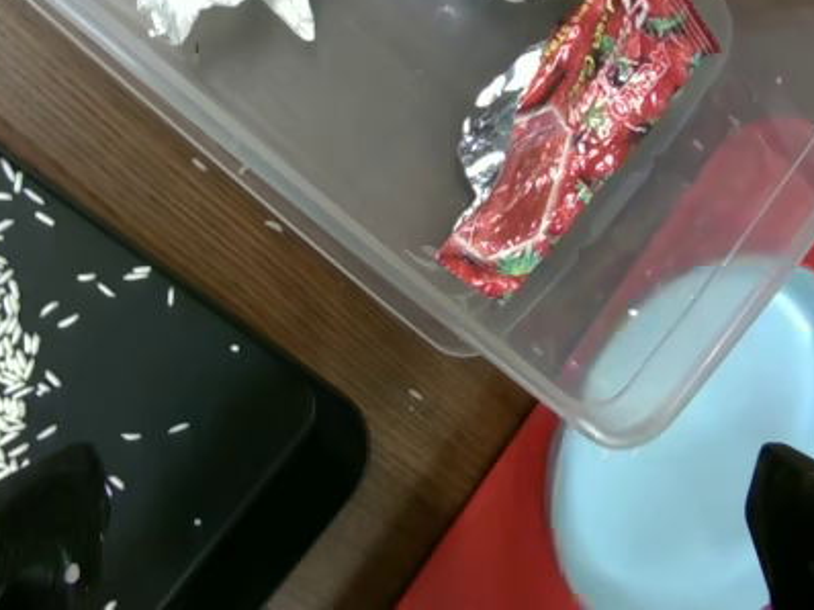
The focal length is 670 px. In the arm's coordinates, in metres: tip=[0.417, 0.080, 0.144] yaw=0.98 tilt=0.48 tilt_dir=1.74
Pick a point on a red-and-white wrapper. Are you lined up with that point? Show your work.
Red-and-white wrapper: at (573, 117)
Where the gripper would land: (276, 284)
Gap right in the image ≈ 0.104 m
Gap up in the image ≈ 0.062 m
Image right, in the arm's axes = (cos(yaw), sin(yaw)) = (cos(0.98), sin(0.98)) = (0.557, 0.830)
Image up, in the arm's axes = (-sin(yaw), cos(yaw)) = (-0.830, 0.557)
Move = gap right · image right + gap up · image up = 0.104 · (0.557, 0.830) + 0.062 · (-0.830, 0.557) = (0.006, 0.121) m
Goal = tip + move = (0.417, 0.080) + (0.006, 0.121) = (0.423, 0.201) m
Length of the move = √(0.006² + 0.121²) = 0.121 m
Lined up (within 0.02 m)? 0.121 ≥ 0.02, so no
